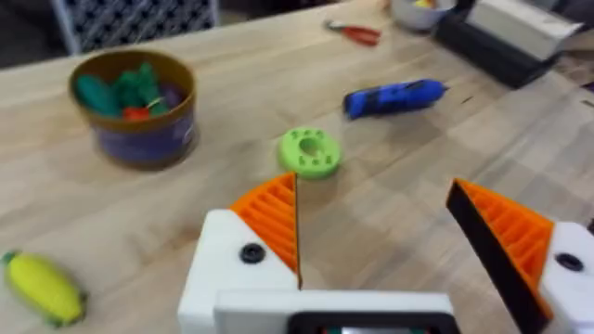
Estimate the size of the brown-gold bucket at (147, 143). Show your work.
True size: about 15.3 cm
Edges: (132, 50), (132, 166)
Apparent size = 166 - 50 = 116 px
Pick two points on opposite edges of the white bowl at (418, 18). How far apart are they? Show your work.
True size: about 11.7 cm
Edges: (392, 15), (443, 15)
Apparent size = 443 - 392 = 51 px
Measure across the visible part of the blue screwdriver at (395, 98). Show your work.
True size: about 4.7 cm
Edges: (393, 83), (397, 111)
Apparent size = sqrt((397 - 393)^2 + (111 - 83)^2) = 28 px
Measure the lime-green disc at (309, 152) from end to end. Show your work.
True size: about 8.6 cm
Edges: (279, 148), (340, 157)
Apparent size = sqrt((340 - 279)^2 + (157 - 148)^2) = 62 px
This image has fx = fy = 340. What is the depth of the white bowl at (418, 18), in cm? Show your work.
Depth = focal length * true size / apparent size = 340 * 11.7 / 51 = 78.0 cm
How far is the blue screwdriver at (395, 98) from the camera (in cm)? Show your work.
Depth = focal length * true size / apparent size = 340 * 4.7 / 28 = 57.1 cm
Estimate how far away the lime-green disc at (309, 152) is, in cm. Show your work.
Depth = focal length * true size / apparent size = 340 * 8.6 / 62 = 47.2 cm
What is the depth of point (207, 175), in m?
0.444
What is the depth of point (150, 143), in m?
0.388
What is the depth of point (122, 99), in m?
0.412
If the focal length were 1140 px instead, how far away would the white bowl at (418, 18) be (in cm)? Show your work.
Depth = focal length * true size / apparent size = 1140 * 11.7 / 51 = 261.5 cm
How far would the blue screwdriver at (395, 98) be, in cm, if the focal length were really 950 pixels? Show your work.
Depth = focal length * true size / apparent size = 950 * 4.7 / 28 = 159.5 cm
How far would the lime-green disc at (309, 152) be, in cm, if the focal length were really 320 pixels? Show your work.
Depth = focal length * true size / apparent size = 320 * 8.6 / 62 = 44.4 cm
